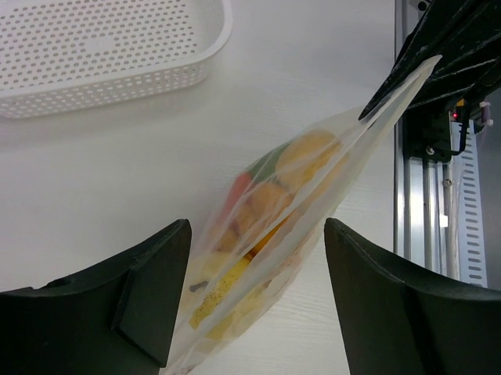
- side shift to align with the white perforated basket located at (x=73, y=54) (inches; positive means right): -10.1
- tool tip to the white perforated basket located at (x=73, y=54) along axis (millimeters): 330
